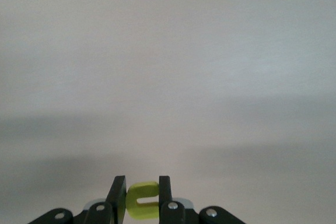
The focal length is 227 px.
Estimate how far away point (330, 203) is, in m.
0.312
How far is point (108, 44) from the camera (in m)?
0.305
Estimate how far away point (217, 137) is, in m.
0.309
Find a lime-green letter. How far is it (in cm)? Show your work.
Position in the image: (144, 206)
Endpoints: (142, 182), (142, 219)
Size in the image = 219 - 182 = 37 px
True size ≈ 2.4 cm
Distance = focal length × true size / size in the image = 227 × 2.4 / 37 = 14.7 cm
